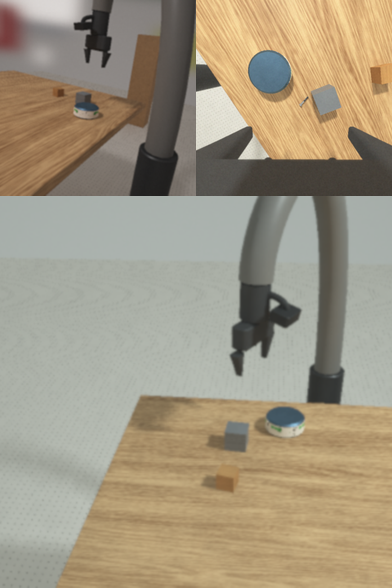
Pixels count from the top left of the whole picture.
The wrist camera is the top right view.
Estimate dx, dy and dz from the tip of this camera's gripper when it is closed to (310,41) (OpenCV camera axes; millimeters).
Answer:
(30, -155, 132)

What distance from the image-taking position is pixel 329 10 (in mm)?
239

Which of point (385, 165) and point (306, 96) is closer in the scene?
point (385, 165)

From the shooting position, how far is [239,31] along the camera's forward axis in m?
0.258

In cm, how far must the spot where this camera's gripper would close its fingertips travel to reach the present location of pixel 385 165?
7.8

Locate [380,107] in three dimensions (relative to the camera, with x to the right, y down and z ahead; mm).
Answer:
(211, 24, 282)

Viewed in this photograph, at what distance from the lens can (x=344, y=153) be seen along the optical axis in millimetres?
315

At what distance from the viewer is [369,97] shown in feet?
0.909

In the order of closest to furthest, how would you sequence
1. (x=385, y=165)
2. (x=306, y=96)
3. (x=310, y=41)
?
(x=385, y=165)
(x=310, y=41)
(x=306, y=96)

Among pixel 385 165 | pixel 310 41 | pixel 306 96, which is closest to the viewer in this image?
pixel 385 165

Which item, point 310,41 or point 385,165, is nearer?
point 385,165

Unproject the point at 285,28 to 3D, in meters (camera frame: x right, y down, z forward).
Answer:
(-0.017, -0.143, 0.252)

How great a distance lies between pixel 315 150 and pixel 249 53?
0.928 ft

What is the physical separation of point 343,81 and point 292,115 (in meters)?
0.146

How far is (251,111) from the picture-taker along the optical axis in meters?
0.299

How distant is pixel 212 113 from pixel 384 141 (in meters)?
1.458

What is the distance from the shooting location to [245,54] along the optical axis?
0.268 meters

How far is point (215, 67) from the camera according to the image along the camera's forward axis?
27.8 centimetres

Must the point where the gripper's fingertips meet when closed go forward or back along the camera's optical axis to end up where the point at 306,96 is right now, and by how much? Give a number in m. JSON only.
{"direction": "forward", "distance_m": 0.161}

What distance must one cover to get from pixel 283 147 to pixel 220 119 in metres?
1.228

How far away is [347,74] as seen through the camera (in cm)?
26.7

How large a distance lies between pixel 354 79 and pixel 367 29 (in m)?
0.105

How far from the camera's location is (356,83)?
271 millimetres

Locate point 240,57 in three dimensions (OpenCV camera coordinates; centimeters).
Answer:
(-11.5, -8.7, 27.0)

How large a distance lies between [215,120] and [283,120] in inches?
50.85
